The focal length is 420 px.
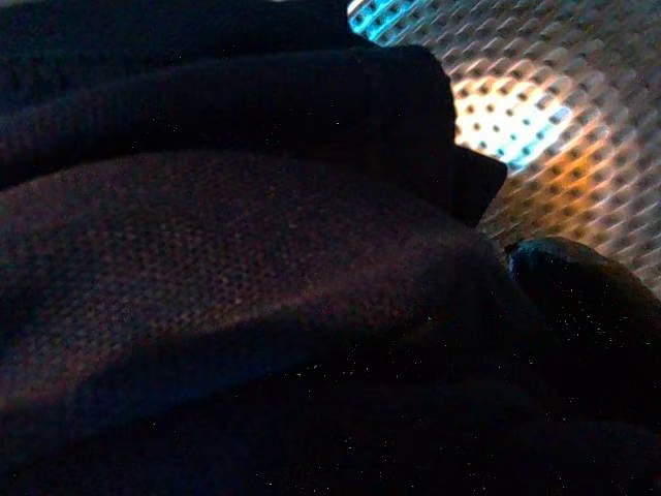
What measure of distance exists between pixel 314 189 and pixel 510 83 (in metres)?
0.297

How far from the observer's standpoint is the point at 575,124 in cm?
29.3

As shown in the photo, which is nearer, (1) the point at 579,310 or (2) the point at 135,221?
(2) the point at 135,221

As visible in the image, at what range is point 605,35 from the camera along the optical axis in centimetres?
27.1

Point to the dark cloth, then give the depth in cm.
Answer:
(228, 259), 5.6 cm

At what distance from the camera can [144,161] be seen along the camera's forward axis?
5.7 cm

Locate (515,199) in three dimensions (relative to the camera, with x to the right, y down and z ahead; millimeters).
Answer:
(145, -34, 324)

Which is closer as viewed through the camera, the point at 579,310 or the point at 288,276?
the point at 288,276

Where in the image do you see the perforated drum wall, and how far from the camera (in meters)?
[558, 93], 0.292 meters

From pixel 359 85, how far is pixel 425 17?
0.296m

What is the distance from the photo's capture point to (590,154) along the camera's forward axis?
0.967 ft

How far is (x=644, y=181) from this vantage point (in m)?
0.284

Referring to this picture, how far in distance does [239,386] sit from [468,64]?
0.317 meters

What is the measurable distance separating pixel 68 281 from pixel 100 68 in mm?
32

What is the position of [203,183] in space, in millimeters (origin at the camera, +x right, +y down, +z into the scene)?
(-17, -8, 57)

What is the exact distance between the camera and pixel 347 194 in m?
0.060

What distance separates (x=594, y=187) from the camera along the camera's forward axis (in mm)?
299

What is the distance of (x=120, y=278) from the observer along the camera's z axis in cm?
5.5

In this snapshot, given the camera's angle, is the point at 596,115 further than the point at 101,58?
Yes
